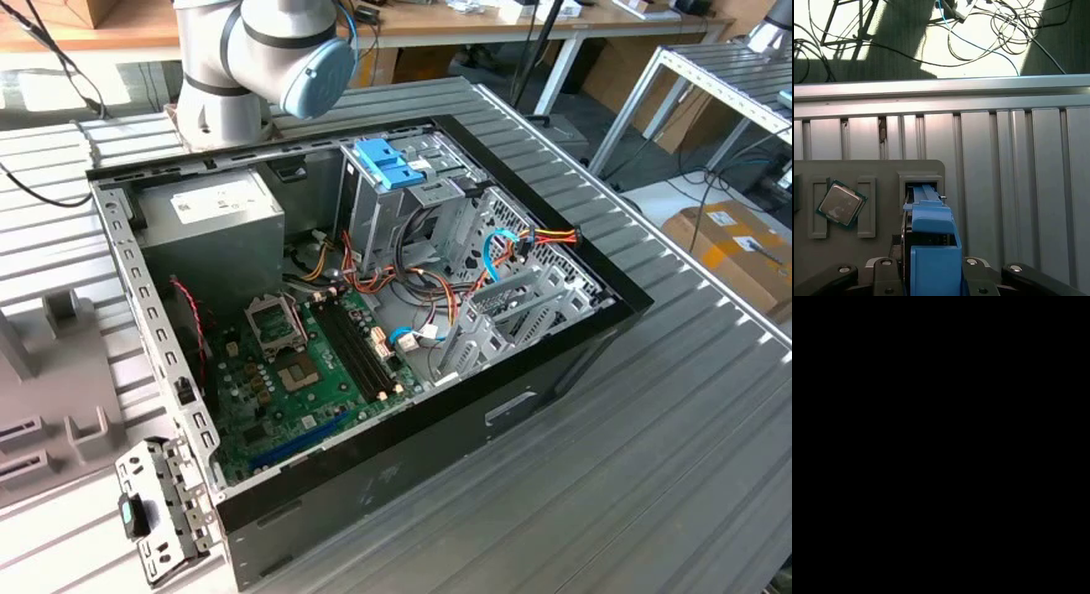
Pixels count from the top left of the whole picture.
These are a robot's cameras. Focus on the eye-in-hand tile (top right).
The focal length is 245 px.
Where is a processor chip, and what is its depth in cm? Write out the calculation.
Location: (841, 205)
Edge pixels: (825, 195), (858, 214)
Size in pixels = sqrt((858 - 825)**2 + (214 - 195)**2) = 38 px
Real size ~ 3.6 cm
Distance from the camera = focal length * real size / size in pixels = 245 * 3.6 / 38 = 23.2 cm
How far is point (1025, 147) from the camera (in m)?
0.268
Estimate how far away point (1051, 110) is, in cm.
26.8
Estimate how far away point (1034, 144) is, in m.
0.267
